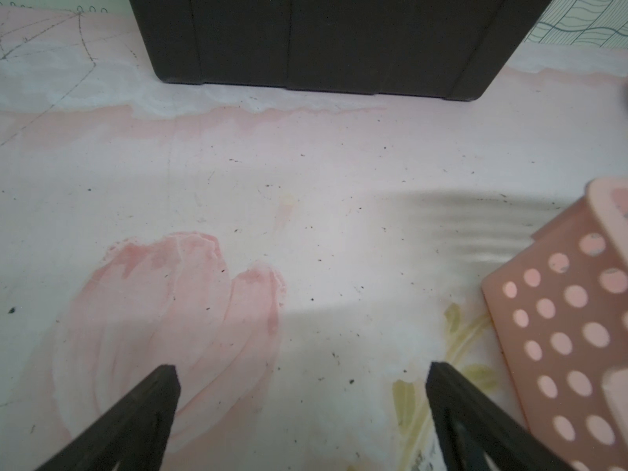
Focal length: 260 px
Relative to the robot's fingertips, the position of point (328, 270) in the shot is higher.
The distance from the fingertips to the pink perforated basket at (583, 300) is 118 millimetres.
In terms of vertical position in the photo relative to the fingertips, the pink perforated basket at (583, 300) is further up.
